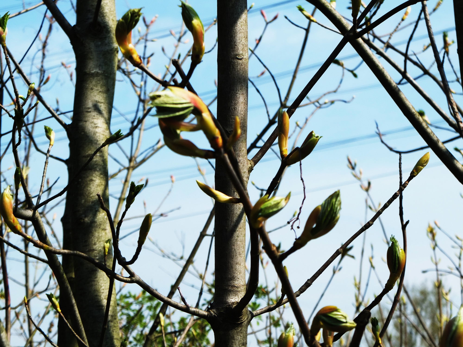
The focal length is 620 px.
lens-to-pixel (242, 93) distance = 25.7 inches.
estimated 3D distance, the opening bud at (320, 220) to the pink-tinged bud at (201, 117) = 4.1 inches.
depth to the opening bud at (320, 220) = 16.0 inches.
measured depth of the green bud at (394, 262) = 20.3 inches.
measured depth of the pink-tinged bud at (201, 117) = 15.2 inches.
distance from camera to pixel (237, 97) = 25.6 inches.
the green bud at (394, 262) / pixel (239, 110) distance = 9.1 inches.
